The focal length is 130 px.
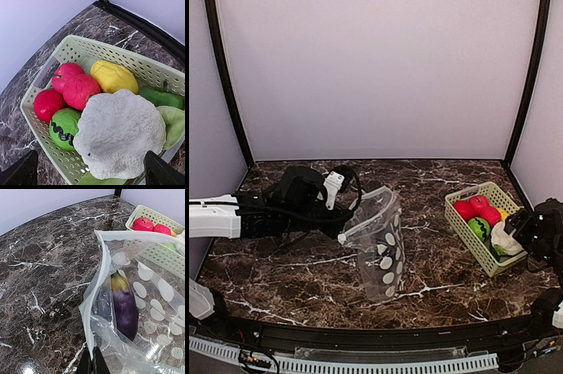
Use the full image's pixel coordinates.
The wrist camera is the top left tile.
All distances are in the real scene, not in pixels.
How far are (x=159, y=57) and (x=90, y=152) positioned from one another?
0.756 feet

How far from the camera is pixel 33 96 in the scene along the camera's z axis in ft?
0.966

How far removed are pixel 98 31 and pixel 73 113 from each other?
269 millimetres

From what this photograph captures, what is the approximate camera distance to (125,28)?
0.321 meters

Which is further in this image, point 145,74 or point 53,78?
point 53,78

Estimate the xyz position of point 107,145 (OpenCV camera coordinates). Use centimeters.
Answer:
(1.5, 5.2, 12.1)

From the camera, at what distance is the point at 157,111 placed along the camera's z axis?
12.4cm

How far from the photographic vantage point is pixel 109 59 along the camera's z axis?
0.257 meters

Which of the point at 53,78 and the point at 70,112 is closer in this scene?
the point at 70,112

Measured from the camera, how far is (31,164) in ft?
0.265

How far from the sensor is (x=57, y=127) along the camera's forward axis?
0.204m

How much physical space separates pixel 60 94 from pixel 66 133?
0.330 feet

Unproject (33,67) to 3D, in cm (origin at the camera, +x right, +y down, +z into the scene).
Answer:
(-23.5, -10.1, 48.3)

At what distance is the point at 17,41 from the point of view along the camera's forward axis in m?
0.479

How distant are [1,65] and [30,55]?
0.152 metres

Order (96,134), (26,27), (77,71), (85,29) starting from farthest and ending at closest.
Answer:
1. (26,27)
2. (85,29)
3. (77,71)
4. (96,134)

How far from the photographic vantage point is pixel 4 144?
41.4 cm
